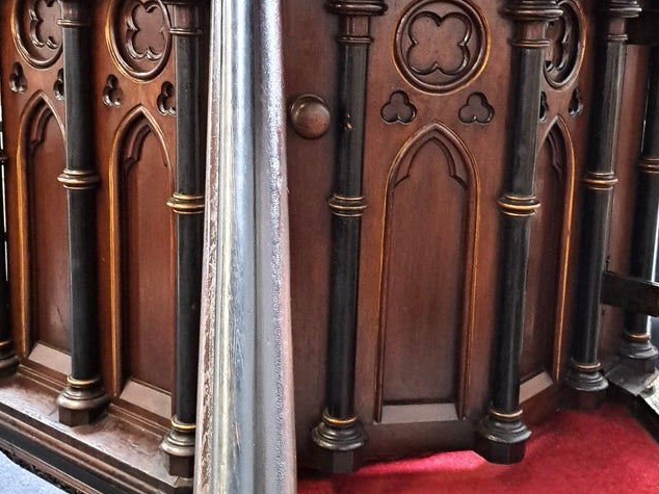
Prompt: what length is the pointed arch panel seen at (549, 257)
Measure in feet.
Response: Maybe 1.5 feet.

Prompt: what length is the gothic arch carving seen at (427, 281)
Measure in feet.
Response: Maybe 1.5 feet.

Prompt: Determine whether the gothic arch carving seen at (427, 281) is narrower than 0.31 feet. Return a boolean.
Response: false

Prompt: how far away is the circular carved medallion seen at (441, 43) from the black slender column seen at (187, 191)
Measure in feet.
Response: Straight line: 1.5 feet.

